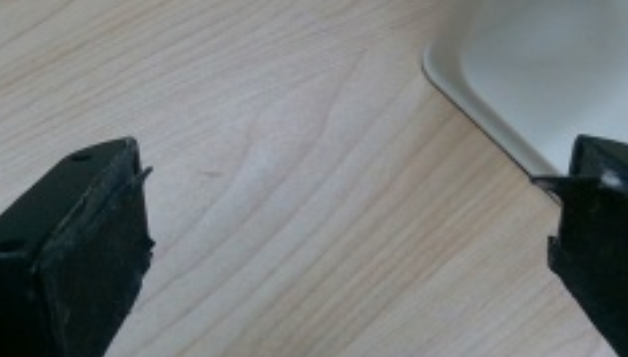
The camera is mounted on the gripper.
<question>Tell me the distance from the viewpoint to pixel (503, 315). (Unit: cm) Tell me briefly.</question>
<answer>19cm, roughly.</answer>
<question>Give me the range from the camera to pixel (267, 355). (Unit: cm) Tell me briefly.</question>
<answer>18cm, roughly.</answer>
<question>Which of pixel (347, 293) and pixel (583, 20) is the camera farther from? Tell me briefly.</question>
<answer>It's pixel (583, 20).</answer>
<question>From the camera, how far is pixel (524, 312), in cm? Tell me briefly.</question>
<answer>19cm from the camera.</answer>
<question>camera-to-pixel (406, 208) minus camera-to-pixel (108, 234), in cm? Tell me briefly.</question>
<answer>Roughly 12cm farther from the camera.</answer>
